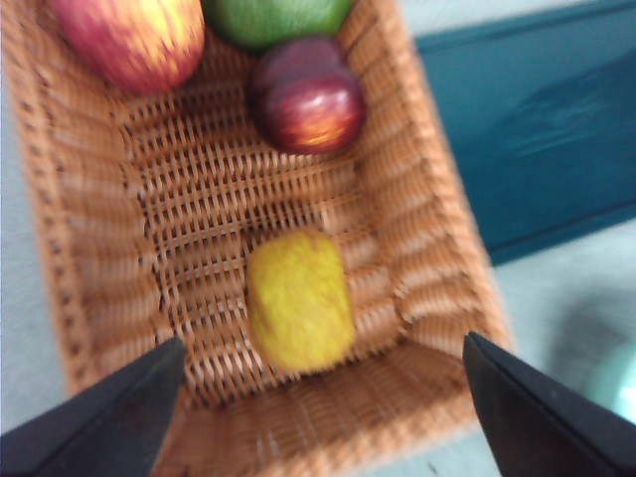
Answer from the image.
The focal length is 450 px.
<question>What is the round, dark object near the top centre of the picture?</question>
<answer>A dark red fruit</answer>
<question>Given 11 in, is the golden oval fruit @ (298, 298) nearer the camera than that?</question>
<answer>Yep.</answer>
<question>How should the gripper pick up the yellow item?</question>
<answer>Gently, gripping it by its sides</answer>
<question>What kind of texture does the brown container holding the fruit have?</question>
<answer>Woven</answer>
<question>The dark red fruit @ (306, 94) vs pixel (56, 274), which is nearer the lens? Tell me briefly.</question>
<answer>Looks like pixel (56, 274).</answer>
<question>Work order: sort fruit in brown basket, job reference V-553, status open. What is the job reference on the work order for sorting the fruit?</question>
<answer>The job reference is V-553.</answer>
